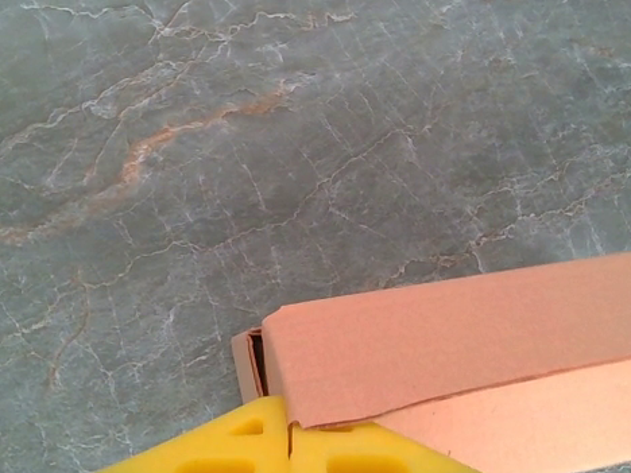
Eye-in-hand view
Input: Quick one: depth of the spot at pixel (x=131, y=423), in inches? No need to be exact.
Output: 7 in from the camera.
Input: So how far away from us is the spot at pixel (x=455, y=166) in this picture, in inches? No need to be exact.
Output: Estimated at 10 in.
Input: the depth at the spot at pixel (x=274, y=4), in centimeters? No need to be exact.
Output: Depth: 25 cm.
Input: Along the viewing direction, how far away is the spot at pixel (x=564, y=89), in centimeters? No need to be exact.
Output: Around 29 cm.
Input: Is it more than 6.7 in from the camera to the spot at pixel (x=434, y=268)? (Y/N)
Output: Y
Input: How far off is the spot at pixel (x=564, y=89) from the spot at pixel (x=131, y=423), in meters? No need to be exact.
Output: Roughly 0.27 m.
